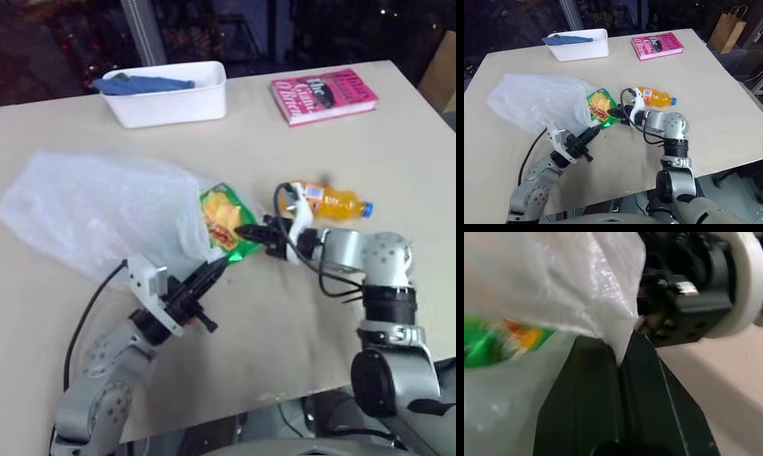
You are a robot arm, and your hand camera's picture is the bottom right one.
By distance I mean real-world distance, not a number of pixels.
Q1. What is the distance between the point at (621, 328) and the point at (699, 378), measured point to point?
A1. 20.4 cm

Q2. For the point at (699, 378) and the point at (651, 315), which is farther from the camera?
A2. the point at (699, 378)

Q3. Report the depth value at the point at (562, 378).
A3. 7.0 cm

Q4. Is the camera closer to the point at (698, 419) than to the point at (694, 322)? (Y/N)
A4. Y

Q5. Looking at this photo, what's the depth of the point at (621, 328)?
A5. 7.8 cm

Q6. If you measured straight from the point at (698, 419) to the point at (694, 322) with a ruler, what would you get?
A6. 10.2 cm

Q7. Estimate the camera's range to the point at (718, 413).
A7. 24.3 cm

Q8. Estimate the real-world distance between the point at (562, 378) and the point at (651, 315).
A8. 9.9 cm

